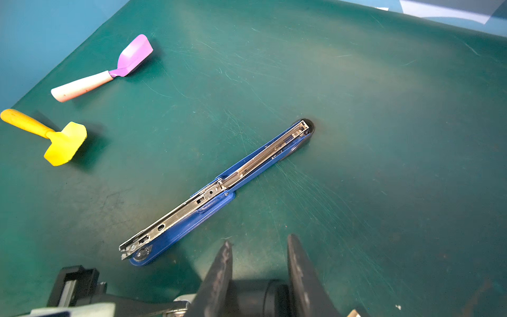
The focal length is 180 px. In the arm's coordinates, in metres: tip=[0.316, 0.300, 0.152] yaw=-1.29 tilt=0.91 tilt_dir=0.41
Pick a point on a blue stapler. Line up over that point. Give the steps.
Blue stapler: pixel (219, 189)
Spot straight below the gripper: (272, 238)
Offset right in the picture: about -0.063 m
Offset up in the picture: about 0.053 m
Picture right, in the arm's axes = (cos(yaw), sin(yaw)) = (cos(-1.29), sin(-1.29)) = (0.277, -0.961)
Picture up, in the arm's axes = (-sin(yaw), cos(yaw)) = (0.961, 0.277)
Move = offset right * picture right + offset up * picture up = -0.063 * (0.277, -0.961) + 0.053 * (0.961, 0.277) = (0.033, 0.075) m
Target = tip + move = (0.316, 0.300) + (0.033, 0.075) = (0.349, 0.375) m
Length of the move = sqrt(0.033^2 + 0.075^2) = 0.082 m
Already lined up (within 0.02 m)? 0.082 >= 0.02, so no
